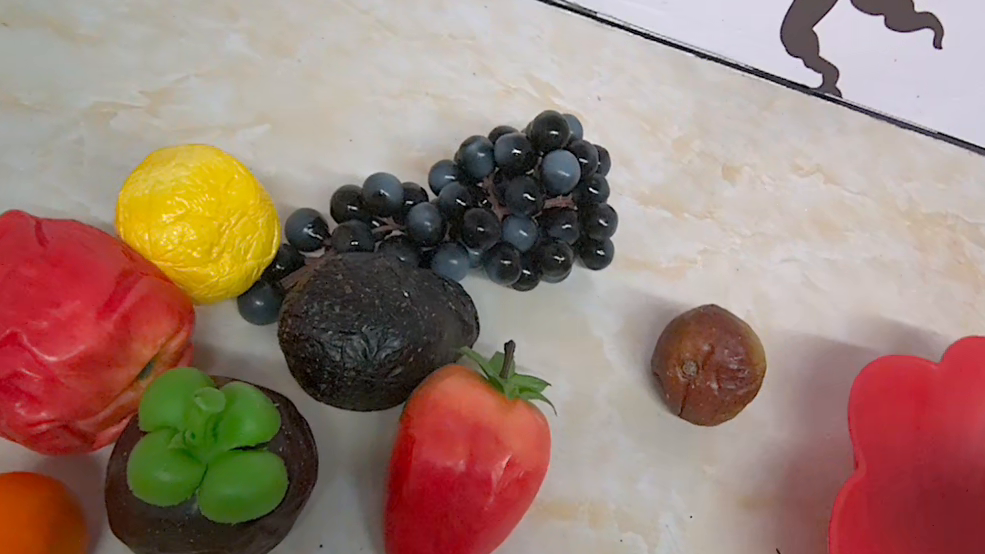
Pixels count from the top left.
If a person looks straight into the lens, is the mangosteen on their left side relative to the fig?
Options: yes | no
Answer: no
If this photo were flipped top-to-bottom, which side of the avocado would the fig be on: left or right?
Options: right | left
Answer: right
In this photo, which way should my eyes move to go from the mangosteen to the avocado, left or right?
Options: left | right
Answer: right
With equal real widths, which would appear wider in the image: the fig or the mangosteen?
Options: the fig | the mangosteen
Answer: the mangosteen
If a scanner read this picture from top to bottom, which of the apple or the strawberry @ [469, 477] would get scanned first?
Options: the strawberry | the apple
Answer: the apple
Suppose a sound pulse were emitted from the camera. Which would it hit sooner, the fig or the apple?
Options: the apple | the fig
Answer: the apple
